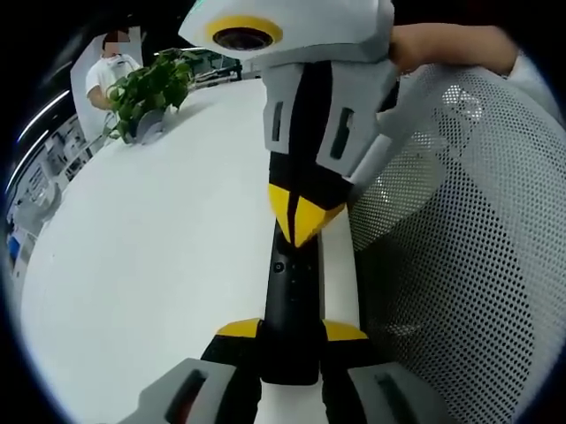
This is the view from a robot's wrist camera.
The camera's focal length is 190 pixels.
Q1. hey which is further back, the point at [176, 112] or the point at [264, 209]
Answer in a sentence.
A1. The point at [176, 112] is further.

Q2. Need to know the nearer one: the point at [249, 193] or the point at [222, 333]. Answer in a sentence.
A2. The point at [222, 333] is the nearer one.

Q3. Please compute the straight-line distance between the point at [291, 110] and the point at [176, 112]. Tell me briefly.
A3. Looks like 758mm.

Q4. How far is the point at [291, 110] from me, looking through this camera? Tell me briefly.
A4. Around 94mm.

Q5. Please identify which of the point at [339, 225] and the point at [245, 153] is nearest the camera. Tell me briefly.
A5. Looks like the point at [339, 225].

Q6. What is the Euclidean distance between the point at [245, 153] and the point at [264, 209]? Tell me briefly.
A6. About 135mm apart.

